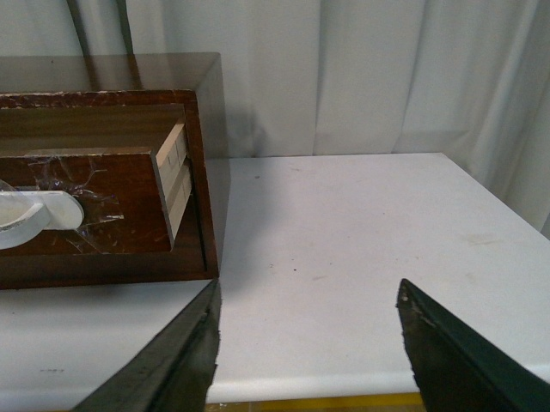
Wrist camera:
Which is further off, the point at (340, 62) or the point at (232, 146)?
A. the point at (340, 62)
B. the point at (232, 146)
B.

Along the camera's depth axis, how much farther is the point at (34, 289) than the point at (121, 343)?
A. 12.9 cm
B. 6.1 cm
B.

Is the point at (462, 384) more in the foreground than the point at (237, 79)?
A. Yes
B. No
A.

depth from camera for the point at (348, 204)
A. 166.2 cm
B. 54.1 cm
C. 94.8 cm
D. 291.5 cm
B.

